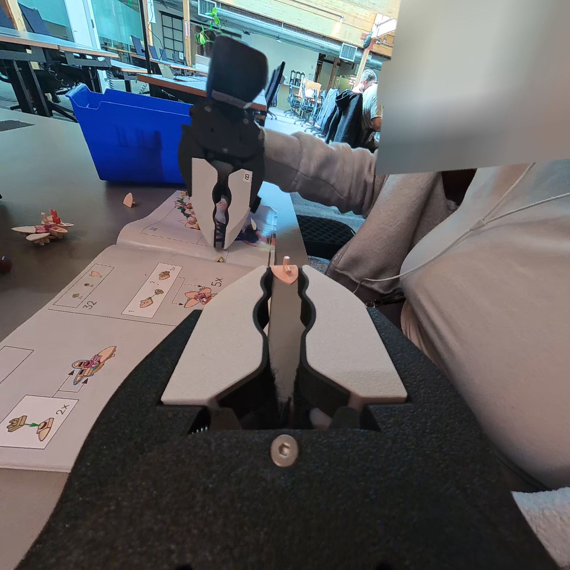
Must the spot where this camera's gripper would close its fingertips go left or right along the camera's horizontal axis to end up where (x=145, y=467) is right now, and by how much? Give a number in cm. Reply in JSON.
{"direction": "left", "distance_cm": 2.8}

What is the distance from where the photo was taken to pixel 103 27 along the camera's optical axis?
175.40 inches

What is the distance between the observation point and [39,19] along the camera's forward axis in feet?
9.698

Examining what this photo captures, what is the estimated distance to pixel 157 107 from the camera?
1.590ft

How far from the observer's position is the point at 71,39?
415.2 centimetres

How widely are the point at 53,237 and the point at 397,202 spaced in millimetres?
396

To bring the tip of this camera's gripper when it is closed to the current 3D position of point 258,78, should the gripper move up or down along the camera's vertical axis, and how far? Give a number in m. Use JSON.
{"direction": "up", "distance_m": 0.159}

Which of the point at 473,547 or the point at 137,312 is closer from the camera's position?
the point at 473,547

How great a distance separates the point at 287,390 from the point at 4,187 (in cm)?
44.0

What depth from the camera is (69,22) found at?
4074 mm

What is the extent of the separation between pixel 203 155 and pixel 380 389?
0.274 meters

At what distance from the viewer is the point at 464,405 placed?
6.2cm

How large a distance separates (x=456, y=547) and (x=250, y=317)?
0.073 metres

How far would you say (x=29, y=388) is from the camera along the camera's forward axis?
144mm

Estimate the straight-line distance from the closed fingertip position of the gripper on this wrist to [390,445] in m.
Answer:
0.105

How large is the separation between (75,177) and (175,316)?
1.139ft

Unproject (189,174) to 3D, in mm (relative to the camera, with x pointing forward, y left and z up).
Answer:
(250, 100, 116)

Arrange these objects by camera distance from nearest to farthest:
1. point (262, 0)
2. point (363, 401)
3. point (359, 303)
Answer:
1. point (363, 401)
2. point (359, 303)
3. point (262, 0)

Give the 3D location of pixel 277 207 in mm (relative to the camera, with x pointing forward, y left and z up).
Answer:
(439, 14, 142)

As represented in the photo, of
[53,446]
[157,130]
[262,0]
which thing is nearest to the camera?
[53,446]

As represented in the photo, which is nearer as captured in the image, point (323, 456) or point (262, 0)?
point (323, 456)

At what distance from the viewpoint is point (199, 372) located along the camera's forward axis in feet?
0.232

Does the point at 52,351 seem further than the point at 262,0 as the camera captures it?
No

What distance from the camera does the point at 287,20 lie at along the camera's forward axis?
4969mm

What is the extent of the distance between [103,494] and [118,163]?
438 millimetres

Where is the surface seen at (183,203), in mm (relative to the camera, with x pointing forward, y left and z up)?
(378, 161, 129)

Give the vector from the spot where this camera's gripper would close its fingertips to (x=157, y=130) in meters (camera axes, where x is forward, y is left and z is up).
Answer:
(0.206, 0.187, 0.217)
